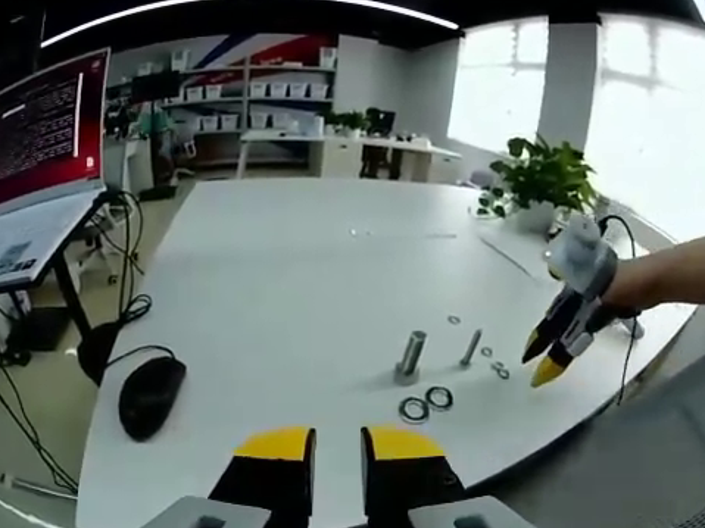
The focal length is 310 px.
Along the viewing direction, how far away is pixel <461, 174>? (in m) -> Looks like 3.96m.
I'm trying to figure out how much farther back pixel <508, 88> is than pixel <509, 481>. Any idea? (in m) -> That's about 2.75m.
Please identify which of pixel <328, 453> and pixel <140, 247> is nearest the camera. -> It looks like pixel <328, 453> is nearer.
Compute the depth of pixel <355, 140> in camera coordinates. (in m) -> Approximately 3.11m.
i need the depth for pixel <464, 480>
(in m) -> It's roughly 0.24m from the lens.
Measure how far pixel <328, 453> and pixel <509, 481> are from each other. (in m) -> Close to 0.20m.
